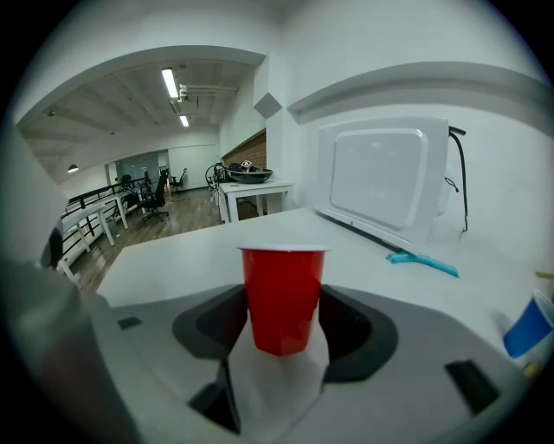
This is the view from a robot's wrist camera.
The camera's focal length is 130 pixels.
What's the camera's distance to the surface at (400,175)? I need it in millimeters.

roughly 175 mm

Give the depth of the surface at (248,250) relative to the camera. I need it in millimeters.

roughly 81 mm

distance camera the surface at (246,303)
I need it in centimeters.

roughly 8.7 cm

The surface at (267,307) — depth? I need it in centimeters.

roughly 7.6 cm

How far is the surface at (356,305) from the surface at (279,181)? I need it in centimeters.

roughly 114.7 cm

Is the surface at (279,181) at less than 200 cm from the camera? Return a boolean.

true

